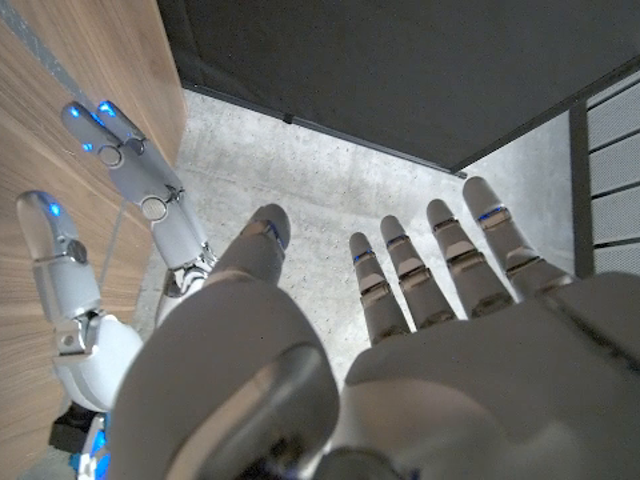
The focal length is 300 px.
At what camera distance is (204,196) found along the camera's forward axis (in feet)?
2.86

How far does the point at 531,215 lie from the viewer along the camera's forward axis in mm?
1149

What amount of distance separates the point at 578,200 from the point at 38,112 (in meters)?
1.62

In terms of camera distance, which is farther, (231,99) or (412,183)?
(412,183)

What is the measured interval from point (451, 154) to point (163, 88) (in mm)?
733

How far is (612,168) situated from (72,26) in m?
1.57

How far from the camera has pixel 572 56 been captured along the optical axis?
47.9cm

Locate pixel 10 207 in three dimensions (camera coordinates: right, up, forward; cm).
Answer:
(-32.3, 3.0, 35.9)

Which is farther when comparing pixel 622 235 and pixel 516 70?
pixel 622 235

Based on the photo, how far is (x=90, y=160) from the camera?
0.49 m

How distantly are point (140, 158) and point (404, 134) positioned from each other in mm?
736

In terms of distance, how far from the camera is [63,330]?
0.540 ft

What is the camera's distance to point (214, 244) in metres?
0.85

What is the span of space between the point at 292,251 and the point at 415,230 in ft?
1.43

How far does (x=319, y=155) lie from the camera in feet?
3.17

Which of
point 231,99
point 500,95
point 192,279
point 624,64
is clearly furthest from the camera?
point 231,99

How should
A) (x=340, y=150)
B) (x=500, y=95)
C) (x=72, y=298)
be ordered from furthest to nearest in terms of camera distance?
(x=340, y=150) > (x=500, y=95) > (x=72, y=298)

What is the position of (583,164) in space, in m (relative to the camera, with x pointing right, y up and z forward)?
(1.127, 0.297, 1.146)

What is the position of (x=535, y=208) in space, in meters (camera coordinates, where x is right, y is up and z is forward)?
(0.918, 0.123, 1.159)

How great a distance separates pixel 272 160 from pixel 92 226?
1.655ft

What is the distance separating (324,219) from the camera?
93.8cm

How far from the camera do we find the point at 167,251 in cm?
19.8
